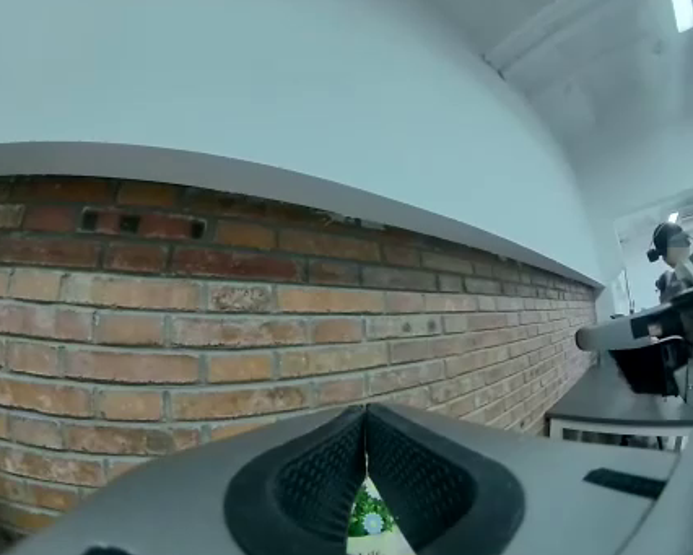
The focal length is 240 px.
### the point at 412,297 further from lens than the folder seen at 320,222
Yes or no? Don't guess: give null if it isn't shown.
null

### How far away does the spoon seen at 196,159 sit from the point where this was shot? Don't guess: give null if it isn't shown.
null

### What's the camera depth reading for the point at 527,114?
roughly 1314 mm

